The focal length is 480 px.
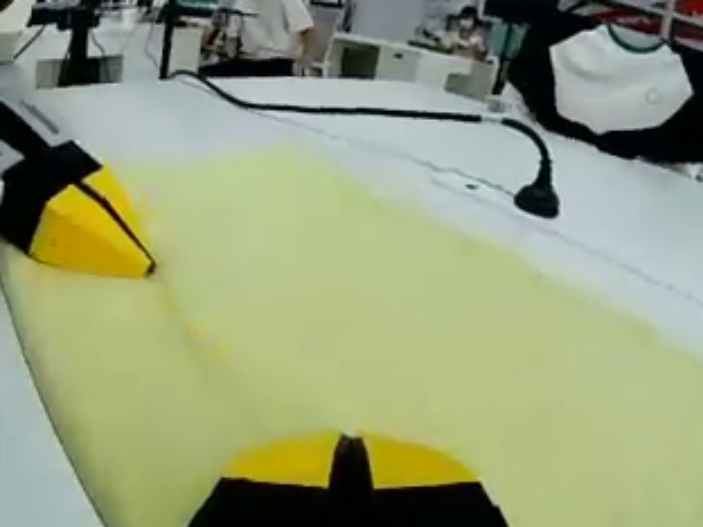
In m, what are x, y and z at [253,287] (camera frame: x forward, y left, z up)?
(0.191, 0.040, -0.010)

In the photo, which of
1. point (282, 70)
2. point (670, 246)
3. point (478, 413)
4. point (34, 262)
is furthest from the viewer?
point (282, 70)

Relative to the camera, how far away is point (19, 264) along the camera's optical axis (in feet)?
0.543

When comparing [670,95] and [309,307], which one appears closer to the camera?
[309,307]

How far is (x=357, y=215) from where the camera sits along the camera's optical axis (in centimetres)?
27.9

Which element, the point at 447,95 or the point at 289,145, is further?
the point at 447,95

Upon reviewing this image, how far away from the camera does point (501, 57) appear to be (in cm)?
343.7

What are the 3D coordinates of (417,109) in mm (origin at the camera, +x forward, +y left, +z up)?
(682, -100, 231)

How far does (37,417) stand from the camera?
11.0 cm

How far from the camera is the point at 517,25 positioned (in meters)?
3.241

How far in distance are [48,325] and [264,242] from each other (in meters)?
0.112

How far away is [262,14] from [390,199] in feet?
7.253

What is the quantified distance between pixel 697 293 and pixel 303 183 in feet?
0.924

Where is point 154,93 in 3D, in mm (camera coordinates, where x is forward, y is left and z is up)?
(521, 244, 205)

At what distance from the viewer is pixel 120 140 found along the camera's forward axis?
13.29 inches

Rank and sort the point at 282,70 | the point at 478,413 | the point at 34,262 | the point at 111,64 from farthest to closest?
the point at 282,70, the point at 111,64, the point at 34,262, the point at 478,413

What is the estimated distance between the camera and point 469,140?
0.544 metres

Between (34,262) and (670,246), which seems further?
(670,246)

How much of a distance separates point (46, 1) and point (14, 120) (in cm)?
52.8

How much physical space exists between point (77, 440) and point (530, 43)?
1052 mm

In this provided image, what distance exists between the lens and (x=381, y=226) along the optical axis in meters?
0.269

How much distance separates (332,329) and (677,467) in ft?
0.456

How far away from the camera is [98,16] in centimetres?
67.3
